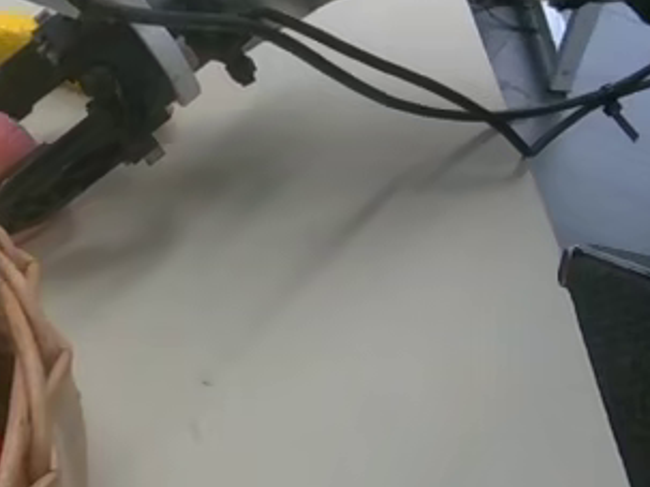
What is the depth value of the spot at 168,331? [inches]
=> Somewhere near 13.2 in.
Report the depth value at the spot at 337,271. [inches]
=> 14.5 in.
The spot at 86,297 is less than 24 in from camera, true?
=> yes
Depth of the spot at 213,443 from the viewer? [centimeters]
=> Close to 30.3 cm.
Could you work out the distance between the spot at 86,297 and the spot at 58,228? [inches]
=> 1.7 in or so.
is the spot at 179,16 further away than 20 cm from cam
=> yes
